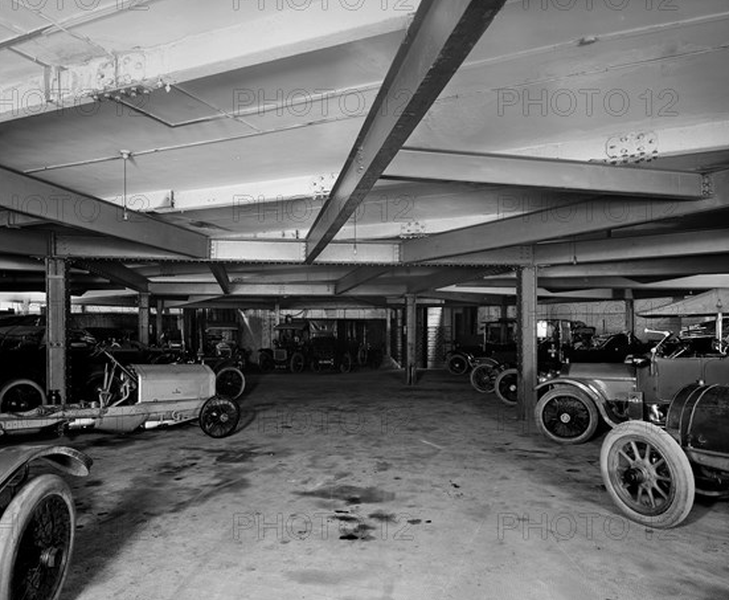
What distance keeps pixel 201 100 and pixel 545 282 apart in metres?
11.5

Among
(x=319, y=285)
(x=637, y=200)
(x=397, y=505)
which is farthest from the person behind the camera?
(x=319, y=285)

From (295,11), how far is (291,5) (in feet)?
0.11

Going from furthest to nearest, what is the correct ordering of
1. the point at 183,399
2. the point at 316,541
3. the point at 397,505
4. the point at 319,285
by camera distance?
1. the point at 319,285
2. the point at 183,399
3. the point at 397,505
4. the point at 316,541

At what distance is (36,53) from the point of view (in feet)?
9.84

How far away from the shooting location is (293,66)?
10.6 ft

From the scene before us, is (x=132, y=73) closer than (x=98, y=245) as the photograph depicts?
Yes

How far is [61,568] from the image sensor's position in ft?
9.42

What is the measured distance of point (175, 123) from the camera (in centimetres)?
405

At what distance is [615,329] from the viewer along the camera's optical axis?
2292 centimetres

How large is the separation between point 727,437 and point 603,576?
153 cm

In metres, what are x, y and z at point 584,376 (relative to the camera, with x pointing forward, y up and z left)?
(7.13, -1.06, -3.04)

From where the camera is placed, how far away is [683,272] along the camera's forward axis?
10721mm

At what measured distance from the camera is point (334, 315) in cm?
2542

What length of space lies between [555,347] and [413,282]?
13.0ft

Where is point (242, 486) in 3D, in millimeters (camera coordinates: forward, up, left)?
(5170, -1881, 1227)

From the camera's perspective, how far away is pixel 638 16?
2758 millimetres

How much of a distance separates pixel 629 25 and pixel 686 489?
128 inches

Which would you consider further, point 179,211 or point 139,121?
point 179,211

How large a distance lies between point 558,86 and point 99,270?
884 centimetres

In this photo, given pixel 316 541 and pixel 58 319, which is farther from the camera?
pixel 58 319

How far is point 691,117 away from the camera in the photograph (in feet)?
13.3

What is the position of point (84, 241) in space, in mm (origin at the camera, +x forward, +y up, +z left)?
(7836, 883, 4264)
